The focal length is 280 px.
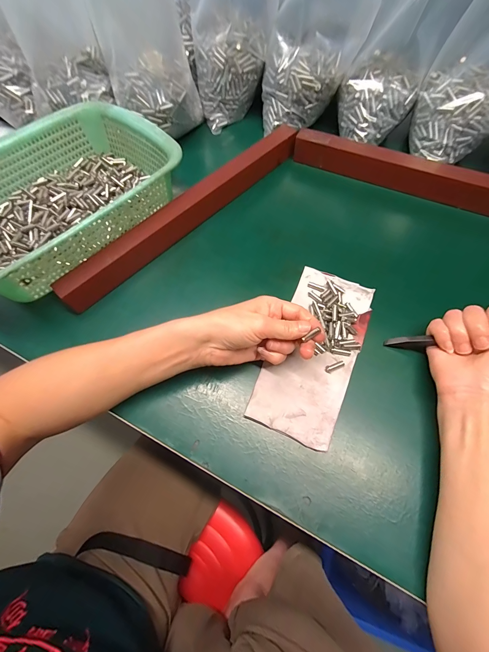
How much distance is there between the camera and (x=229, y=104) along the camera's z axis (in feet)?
1.522

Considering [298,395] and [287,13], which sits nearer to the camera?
[298,395]

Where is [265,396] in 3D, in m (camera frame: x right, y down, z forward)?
(0.021, 0.072, 0.288)

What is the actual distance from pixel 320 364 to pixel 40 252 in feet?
1.000

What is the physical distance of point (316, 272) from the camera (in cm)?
35.3

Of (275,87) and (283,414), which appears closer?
(283,414)

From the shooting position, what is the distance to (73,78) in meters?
0.399

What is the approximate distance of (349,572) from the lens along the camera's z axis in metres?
0.801

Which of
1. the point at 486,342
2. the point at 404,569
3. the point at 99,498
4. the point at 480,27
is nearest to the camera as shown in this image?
the point at 404,569

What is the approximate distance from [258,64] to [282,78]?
0.170ft

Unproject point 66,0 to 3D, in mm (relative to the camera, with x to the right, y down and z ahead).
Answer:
(-243, -444, 385)

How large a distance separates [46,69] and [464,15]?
0.537 m

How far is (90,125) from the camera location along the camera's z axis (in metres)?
0.417

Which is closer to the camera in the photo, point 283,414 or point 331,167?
point 283,414

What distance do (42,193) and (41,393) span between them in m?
0.283

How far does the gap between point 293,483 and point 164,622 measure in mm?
267

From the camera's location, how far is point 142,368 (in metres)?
0.258

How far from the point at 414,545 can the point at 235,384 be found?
204 millimetres

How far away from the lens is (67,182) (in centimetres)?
38.2

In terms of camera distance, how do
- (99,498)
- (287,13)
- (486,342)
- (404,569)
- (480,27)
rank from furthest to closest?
(99,498), (287,13), (480,27), (486,342), (404,569)

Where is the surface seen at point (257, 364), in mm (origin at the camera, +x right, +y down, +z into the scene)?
(14, 42, 304)

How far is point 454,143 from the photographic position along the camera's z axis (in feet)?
1.248

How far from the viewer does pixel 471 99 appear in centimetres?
34.8
